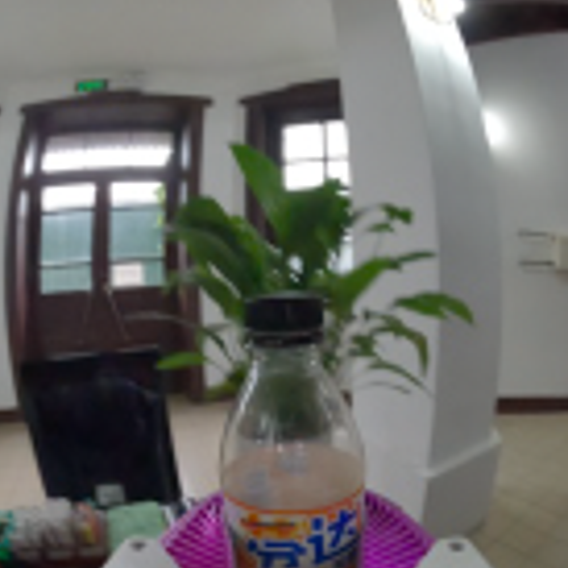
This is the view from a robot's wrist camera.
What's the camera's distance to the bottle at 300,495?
0.085 metres.
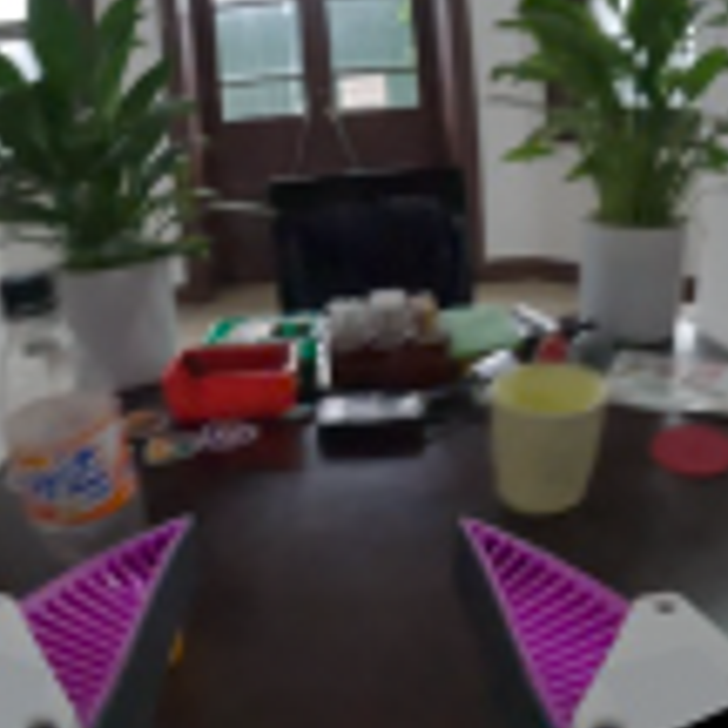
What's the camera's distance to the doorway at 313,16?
3.318 metres.
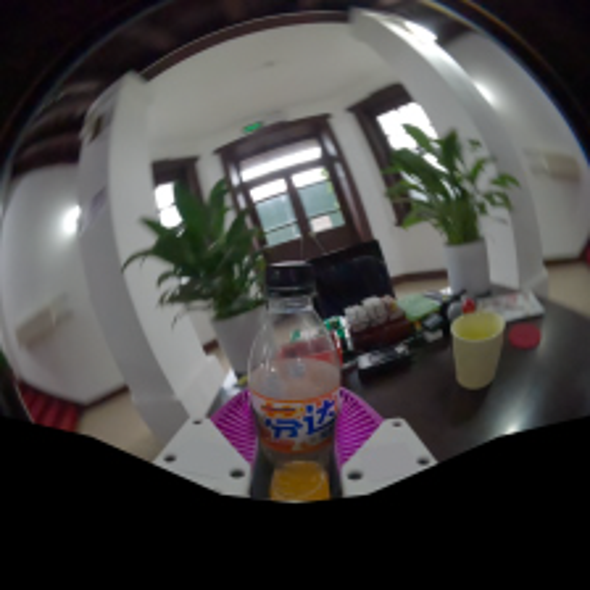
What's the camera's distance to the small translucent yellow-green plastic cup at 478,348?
0.225 metres.
